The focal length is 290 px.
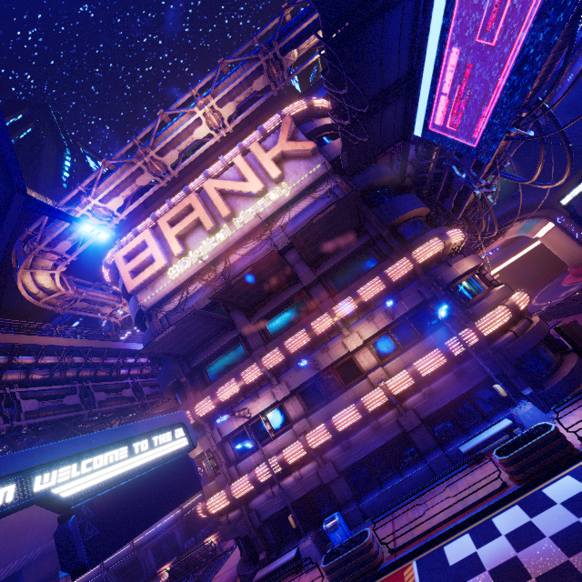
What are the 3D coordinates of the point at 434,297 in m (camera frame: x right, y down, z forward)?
(7.81, 0.37, 15.88)

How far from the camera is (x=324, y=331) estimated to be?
16.3 metres

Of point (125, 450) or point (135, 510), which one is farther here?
point (125, 450)

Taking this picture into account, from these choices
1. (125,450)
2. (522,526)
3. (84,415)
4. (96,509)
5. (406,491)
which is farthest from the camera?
(84,415)

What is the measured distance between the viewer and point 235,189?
18828 millimetres

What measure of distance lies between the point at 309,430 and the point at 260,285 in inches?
331

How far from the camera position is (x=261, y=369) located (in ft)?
54.1

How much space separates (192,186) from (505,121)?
18.5 metres

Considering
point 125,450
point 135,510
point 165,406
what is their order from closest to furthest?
point 135,510
point 125,450
point 165,406

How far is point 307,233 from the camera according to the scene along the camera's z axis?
1469cm

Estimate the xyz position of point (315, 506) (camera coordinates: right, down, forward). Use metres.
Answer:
(1.29, 11.56, 15.58)

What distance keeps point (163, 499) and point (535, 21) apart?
16230 millimetres

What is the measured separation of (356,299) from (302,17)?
17248mm

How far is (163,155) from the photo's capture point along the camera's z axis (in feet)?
63.4

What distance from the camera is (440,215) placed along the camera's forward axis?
904 inches

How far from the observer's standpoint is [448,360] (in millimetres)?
14094

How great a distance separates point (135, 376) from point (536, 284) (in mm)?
81927

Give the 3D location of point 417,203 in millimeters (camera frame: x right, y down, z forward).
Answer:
(7935, -5489, 18203)

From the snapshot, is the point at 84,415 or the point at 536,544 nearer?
the point at 536,544

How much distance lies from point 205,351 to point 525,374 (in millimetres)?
17469

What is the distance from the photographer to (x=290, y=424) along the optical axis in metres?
16.8

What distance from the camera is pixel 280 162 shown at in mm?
19109

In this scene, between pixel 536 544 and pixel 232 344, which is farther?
pixel 232 344
